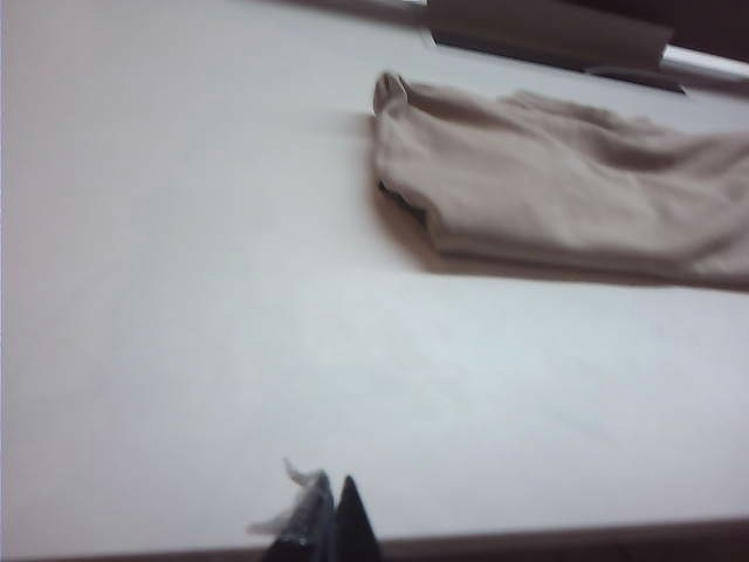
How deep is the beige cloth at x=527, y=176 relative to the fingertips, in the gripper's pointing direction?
Around 12.6 inches.
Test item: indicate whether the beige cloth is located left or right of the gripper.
Right.
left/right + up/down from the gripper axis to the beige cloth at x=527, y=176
Right by 4.4 inches and down by 1.7 inches.
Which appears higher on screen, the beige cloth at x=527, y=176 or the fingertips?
The beige cloth at x=527, y=176.
